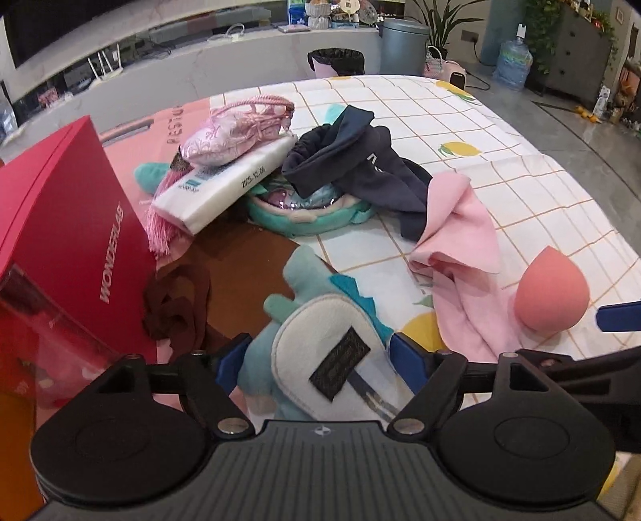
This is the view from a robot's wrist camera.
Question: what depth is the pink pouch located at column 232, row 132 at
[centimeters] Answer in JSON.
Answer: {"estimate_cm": 18.0}

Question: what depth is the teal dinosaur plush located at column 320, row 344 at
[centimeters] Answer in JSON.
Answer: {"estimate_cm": 11.6}

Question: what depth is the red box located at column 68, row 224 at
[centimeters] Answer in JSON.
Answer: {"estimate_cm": 9.2}

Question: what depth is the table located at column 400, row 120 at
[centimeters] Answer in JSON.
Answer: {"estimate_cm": 31.9}

